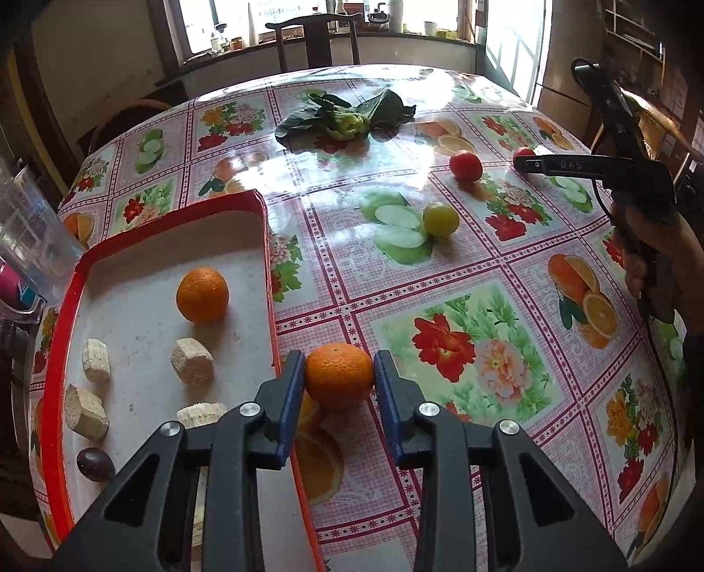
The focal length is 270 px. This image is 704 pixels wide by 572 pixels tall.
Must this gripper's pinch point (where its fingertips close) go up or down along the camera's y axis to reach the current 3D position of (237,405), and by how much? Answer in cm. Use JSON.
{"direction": "down", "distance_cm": 3.0}

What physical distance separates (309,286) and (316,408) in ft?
0.25

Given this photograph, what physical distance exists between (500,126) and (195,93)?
59.13 inches

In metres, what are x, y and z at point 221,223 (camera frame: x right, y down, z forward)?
(-0.093, -0.052, 0.199)

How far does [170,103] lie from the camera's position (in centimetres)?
102.0

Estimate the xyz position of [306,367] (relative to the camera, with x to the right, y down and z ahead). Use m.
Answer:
(-0.014, 0.035, 0.116)

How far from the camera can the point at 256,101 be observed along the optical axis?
1.015 ft

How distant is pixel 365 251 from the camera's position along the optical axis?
0.19 meters

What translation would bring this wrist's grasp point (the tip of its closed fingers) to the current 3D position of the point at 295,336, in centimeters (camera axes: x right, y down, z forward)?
(-2.5, -0.7, 2.6)

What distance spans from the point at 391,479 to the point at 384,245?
15.1cm

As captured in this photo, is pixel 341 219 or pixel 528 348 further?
pixel 341 219

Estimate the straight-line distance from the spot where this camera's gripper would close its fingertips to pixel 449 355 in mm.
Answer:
65

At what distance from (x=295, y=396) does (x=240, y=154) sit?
0.938 ft

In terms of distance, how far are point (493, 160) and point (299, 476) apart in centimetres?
34.7

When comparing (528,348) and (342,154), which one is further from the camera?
(342,154)

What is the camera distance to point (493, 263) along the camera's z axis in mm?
176

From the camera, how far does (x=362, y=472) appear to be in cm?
11.1

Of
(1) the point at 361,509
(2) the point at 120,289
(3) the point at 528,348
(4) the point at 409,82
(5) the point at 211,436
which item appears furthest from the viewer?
(4) the point at 409,82

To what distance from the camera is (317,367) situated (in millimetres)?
113

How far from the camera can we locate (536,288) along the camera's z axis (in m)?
0.16

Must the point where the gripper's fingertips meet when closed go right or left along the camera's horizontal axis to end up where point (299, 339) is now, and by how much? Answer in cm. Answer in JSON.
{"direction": "left", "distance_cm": 2.2}

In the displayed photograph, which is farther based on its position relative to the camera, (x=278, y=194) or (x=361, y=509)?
(x=278, y=194)

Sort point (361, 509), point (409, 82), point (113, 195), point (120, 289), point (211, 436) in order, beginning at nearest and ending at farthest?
point (211, 436) < point (361, 509) < point (120, 289) < point (113, 195) < point (409, 82)

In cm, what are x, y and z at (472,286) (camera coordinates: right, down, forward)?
(9.1, -0.1, 16.7)

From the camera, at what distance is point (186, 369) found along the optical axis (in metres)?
0.12

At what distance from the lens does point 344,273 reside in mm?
179

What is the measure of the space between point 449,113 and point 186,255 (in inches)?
14.77
